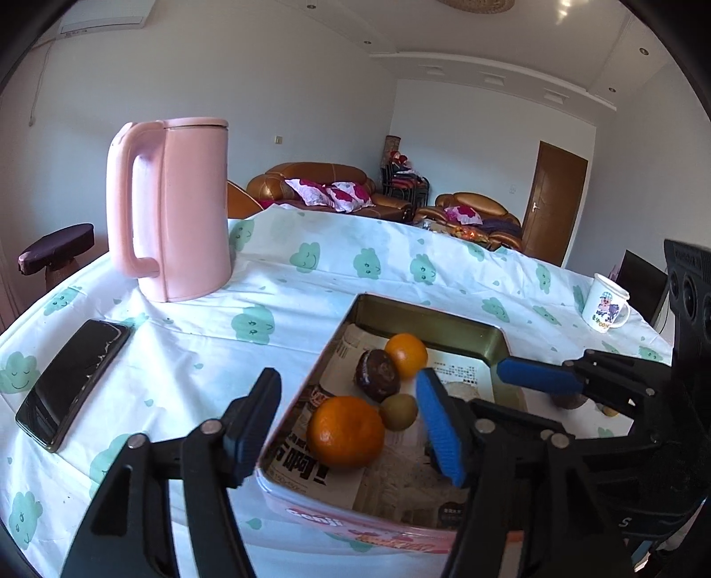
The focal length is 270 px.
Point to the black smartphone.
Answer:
(73, 383)

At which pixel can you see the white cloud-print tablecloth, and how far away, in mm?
[311,276], 373 mm

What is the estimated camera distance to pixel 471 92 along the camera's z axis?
121.64 inches

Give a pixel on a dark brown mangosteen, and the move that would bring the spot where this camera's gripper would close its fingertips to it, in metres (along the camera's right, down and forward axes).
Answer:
[377,375], offset (0.021, 0.016, 0.061)

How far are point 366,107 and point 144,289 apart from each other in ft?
14.154

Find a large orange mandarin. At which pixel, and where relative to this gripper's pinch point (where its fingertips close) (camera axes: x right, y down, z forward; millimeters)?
(345,432), offset (-1, 33, 3)

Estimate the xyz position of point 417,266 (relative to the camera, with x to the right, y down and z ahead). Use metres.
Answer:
(0.112, -0.061, 0.427)

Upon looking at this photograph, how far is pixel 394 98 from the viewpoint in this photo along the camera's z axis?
3.786 m

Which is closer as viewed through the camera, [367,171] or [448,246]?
[448,246]

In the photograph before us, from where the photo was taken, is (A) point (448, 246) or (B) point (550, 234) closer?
(A) point (448, 246)

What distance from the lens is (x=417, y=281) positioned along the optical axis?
0.413m

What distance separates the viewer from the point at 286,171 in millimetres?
2492

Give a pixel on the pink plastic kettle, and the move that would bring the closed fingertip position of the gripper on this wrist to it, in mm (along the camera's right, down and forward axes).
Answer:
[178, 209], offset (-183, -137, 109)

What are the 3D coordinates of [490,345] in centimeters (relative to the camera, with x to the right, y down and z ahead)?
(14.3, 4.1, 24.4)

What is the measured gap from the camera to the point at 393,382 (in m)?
0.197

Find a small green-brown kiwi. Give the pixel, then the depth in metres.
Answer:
[399,411], 0.171 metres

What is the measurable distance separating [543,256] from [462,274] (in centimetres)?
428.9

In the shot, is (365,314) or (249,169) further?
(249,169)

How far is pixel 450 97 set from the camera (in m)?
3.303

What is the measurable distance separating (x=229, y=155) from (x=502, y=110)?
13.278 feet

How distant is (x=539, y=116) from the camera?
8.771 feet

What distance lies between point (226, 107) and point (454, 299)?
2.588m

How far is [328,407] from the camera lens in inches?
5.66
